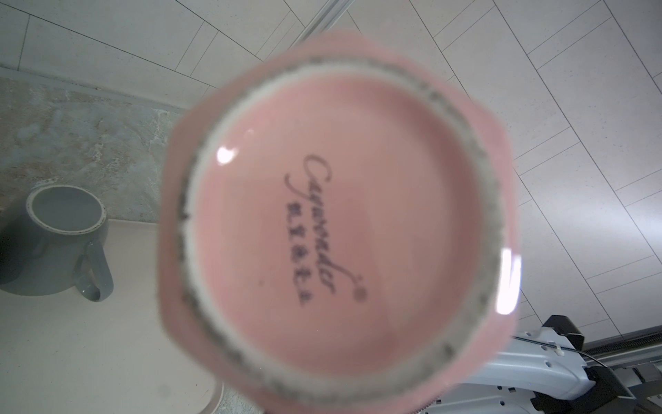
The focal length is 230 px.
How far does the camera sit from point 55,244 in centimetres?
21.0

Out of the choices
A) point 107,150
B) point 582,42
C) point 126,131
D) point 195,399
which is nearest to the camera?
point 195,399

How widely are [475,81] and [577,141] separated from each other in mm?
247

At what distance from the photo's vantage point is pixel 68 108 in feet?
1.200

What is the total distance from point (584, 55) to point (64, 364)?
95.7 cm

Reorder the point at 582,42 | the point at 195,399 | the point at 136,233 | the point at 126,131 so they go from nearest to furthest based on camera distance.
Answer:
the point at 195,399 → the point at 136,233 → the point at 126,131 → the point at 582,42

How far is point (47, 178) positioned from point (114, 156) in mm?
99

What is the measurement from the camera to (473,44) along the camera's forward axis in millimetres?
533

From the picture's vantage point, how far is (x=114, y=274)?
305 mm

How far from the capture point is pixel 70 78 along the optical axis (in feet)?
1.316

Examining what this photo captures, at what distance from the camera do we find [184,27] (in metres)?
0.445

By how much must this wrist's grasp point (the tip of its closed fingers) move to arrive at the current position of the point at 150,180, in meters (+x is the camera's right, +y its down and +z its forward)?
(-0.303, -0.118, 0.322)

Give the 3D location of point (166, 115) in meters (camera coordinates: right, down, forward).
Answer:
(-0.350, -0.225, 0.527)

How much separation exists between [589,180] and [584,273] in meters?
0.206

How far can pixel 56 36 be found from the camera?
1.140ft

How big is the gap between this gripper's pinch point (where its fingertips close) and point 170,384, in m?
0.311

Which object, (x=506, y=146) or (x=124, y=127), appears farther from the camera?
(x=506, y=146)

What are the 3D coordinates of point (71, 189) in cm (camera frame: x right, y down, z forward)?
(-24.4, -2.9, 22.7)

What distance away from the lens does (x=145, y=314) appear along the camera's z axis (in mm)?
310

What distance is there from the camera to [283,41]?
2.037ft

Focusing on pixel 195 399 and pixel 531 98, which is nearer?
pixel 195 399

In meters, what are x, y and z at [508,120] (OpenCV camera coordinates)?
(0.443, -0.219, 0.541)

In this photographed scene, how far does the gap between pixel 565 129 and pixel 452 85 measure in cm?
25.5

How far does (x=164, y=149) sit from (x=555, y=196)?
0.876m

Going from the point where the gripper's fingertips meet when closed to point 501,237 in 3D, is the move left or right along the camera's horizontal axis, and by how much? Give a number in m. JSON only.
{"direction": "right", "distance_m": 0.040}

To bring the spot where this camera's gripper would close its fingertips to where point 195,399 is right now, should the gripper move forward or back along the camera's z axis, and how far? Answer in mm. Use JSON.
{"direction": "forward", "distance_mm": 213}
